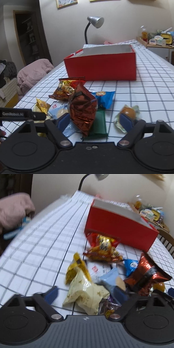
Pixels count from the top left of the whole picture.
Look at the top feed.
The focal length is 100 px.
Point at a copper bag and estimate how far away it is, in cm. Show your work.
Pixel: (82, 109)
Edge pixels: (68, 102), (95, 114)
Apparent size = sqrt((95 - 68)**2 + (114 - 102)**2) = 30 px
Real size ~ 5.7 cm
Distance from the camera = focal length * real size / apparent size = 100 * 5.7 / 30 = 19.0 cm
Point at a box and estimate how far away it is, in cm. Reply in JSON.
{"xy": [101, 67], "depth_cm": 35.6}
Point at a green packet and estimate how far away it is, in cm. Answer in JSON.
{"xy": [100, 123], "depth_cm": 20.4}
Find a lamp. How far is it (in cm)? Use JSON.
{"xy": [96, 22], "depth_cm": 82.2}
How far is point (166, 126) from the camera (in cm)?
7.1
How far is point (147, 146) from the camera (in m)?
0.049
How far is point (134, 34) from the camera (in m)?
1.062
